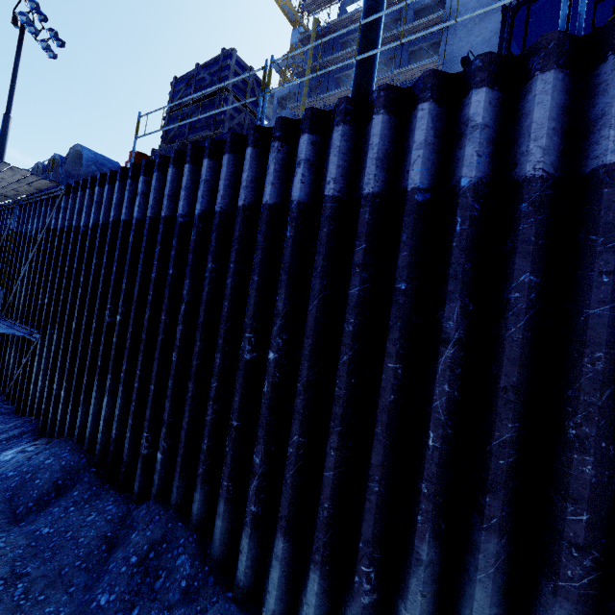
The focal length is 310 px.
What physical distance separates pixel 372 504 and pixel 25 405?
33.1ft

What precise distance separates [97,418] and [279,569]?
4921 millimetres

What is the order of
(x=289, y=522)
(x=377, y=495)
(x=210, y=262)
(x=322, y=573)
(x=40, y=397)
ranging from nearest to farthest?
(x=377, y=495), (x=322, y=573), (x=289, y=522), (x=210, y=262), (x=40, y=397)

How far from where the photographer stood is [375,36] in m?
4.48

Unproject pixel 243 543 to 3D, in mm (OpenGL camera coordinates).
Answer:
(-799, -2950, -3846)

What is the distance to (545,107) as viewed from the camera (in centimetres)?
259

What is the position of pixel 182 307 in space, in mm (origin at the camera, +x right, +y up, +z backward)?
(-2049, -8, -5023)

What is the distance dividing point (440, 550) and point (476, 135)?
3791 mm

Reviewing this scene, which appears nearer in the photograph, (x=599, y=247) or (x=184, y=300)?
(x=599, y=247)

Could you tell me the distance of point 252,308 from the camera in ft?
13.7

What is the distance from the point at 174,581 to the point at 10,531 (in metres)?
3.12

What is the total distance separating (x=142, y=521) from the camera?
14.7 feet

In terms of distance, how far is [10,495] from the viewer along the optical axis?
17.8ft

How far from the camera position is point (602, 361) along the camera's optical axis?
2238mm

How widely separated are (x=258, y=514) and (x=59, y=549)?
3.16 m

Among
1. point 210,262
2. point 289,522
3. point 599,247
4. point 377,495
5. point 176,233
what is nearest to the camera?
point 599,247

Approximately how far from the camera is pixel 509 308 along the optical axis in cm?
258

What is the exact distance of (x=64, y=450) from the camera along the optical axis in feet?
20.5

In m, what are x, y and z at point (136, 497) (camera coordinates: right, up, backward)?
(-2.87, -3.19, -5.18)

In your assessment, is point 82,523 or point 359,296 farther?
point 82,523

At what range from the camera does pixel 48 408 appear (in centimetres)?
769

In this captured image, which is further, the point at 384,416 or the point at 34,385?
the point at 34,385

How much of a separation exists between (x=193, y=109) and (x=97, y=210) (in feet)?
10.7
